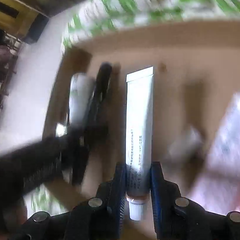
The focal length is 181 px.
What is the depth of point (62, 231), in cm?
6.5
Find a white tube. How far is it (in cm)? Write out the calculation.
Pixel: (140, 123)
Opposite edges: (124, 143), (151, 143)
Apparent span = 151 - 124 = 27 px
Physical span ≈ 1.7 cm
Distance from the camera = focal length · physical span / apparent span = 181 · 1.7 / 27 = 11.4 cm
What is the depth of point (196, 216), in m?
0.067
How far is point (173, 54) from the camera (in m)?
0.168
